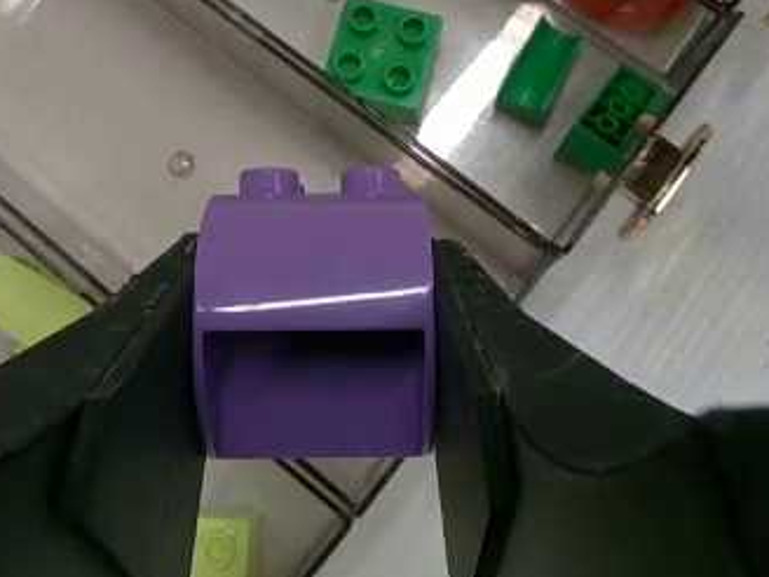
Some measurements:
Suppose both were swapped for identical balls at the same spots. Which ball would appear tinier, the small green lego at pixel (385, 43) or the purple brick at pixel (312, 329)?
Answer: The small green lego
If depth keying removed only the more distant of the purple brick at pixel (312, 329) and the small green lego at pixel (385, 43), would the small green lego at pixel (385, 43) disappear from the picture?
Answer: Yes
